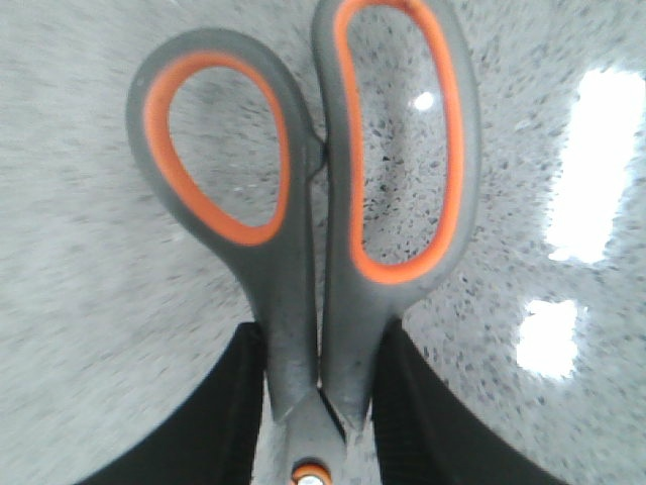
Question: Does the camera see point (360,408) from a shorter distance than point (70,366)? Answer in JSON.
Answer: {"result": true}

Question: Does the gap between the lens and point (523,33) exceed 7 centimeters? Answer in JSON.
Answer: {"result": true}

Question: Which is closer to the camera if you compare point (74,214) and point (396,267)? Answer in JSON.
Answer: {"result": "point (396,267)"}

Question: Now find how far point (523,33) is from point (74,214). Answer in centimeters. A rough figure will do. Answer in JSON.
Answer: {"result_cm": 20}

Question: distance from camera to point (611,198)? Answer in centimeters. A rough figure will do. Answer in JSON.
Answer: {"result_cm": 17}

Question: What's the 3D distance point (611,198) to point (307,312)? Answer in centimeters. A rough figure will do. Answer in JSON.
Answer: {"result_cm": 12}

